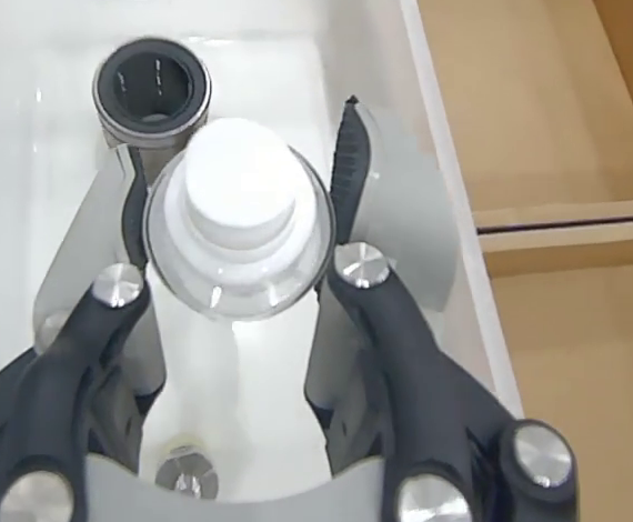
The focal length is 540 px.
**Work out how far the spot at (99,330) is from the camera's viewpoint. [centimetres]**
8.1 centimetres

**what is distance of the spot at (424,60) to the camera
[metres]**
0.215 metres

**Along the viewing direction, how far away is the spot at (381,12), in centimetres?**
23.7 centimetres

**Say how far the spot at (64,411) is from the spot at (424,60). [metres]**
0.194 metres

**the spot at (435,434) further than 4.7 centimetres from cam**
Yes

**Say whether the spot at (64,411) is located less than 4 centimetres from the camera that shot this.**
No

